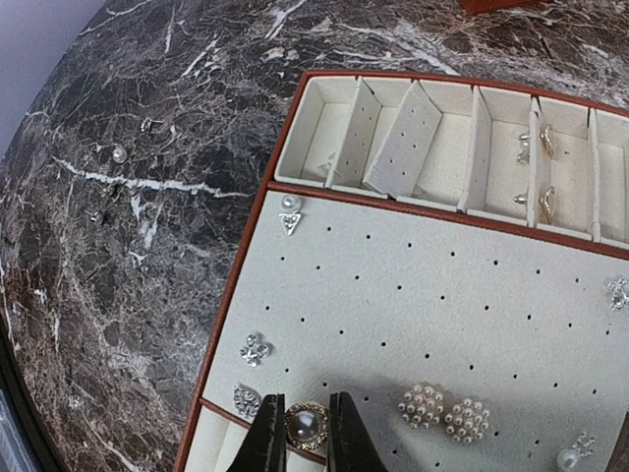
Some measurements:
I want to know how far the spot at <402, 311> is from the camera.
About 10.1 centimeters.
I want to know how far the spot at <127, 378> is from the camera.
About 16.4 centimeters.
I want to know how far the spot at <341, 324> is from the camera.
About 10.7 centimeters.
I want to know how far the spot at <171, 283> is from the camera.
About 16.9 centimeters.
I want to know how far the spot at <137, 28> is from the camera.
About 30.0 centimeters.
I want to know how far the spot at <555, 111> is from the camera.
About 10.0 centimeters.
